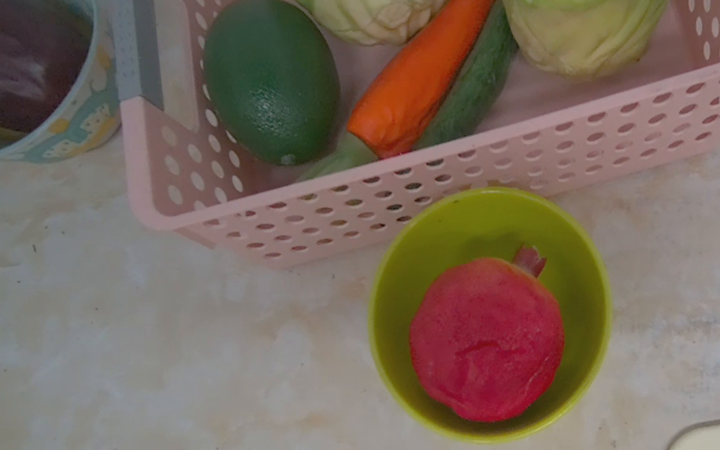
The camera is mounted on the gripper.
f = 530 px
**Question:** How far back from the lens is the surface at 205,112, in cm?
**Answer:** It's 33.1 cm away.

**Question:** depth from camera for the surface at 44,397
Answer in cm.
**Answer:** Estimated at 35.7 cm.

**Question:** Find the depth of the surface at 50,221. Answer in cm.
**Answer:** About 39.7 cm from the camera.

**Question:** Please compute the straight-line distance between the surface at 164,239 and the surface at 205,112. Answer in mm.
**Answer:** Straight line: 79 mm.

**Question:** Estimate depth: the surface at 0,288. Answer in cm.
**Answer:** That's 39.3 cm.

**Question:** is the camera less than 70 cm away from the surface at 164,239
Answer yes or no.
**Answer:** yes

